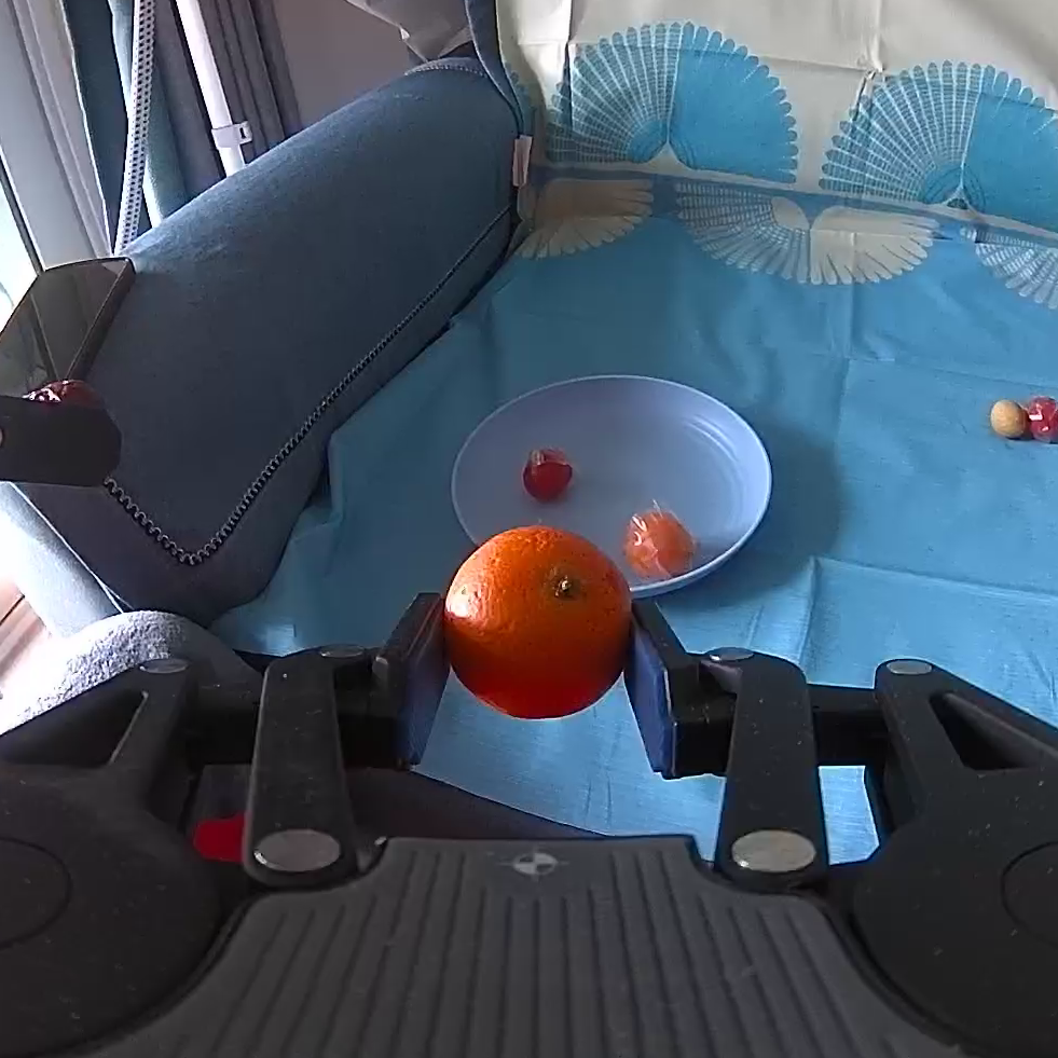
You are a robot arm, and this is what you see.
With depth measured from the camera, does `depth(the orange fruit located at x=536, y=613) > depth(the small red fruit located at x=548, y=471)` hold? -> no
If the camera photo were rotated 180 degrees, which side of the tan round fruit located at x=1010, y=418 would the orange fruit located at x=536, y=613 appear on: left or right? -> right
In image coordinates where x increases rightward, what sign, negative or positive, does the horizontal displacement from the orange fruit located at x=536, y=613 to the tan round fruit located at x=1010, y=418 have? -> positive
